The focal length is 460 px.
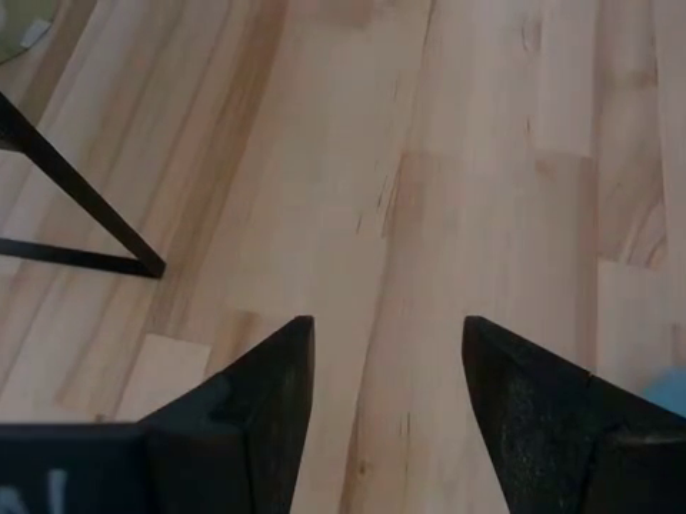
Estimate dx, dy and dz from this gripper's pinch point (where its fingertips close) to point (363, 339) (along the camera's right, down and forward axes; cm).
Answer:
(0.0, 3.0, 17.5)

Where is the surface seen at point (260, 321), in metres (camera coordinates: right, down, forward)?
(-0.051, 0.040, 0.288)

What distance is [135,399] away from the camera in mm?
272

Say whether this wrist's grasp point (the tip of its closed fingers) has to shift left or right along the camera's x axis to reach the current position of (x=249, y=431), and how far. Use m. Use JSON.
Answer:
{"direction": "left", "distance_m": 0.025}

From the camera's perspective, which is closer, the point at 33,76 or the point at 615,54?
the point at 33,76

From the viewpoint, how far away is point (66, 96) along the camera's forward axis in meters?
0.35

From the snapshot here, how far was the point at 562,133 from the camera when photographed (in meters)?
0.34

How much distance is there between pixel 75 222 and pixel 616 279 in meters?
0.36

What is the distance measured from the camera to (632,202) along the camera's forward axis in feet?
1.04

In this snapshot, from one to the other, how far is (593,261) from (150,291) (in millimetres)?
289

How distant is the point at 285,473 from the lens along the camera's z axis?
79mm

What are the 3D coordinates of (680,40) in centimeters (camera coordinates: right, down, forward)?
(27.6, -17.7, 36.9)

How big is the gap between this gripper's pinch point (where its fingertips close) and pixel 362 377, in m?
0.17

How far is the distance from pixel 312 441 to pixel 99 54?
0.33 m

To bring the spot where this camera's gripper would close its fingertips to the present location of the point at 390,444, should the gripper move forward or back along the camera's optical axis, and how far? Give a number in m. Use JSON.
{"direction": "forward", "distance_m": 0.153}

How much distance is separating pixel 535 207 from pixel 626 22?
0.662 feet

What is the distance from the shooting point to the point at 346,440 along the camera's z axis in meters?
0.26

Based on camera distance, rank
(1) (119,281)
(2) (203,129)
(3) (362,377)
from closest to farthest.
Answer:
(3) (362,377), (1) (119,281), (2) (203,129)

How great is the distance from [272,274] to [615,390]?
0.25m

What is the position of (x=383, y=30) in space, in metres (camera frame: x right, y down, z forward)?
(0.033, -0.184, 0.375)

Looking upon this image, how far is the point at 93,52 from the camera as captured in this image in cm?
36.8

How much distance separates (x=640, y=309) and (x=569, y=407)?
27.7 centimetres

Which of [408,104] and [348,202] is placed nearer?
[348,202]

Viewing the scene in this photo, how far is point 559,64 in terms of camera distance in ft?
1.19

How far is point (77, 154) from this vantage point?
0.33 m

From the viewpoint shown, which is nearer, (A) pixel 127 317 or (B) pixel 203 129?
(A) pixel 127 317

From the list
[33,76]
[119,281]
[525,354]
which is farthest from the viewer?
[119,281]
